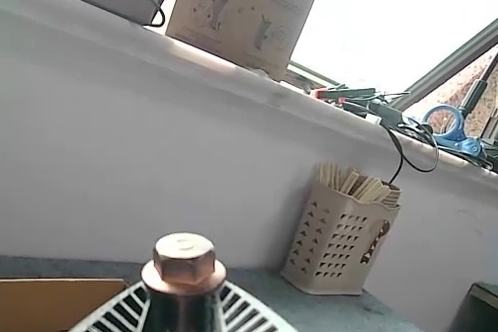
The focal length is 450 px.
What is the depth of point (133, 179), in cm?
51.7
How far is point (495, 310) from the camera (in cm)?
110.4
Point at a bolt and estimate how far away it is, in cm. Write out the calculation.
Position in the image: (183, 255)
Endpoints: (153, 259), (214, 259)
Apparent size = 214 - 153 = 61 px
True size ≈ 1.7 cm
Distance from the camera = focal length × true size / apparent size = 450 × 1.7 / 61 = 12.5 cm
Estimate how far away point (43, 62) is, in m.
0.414
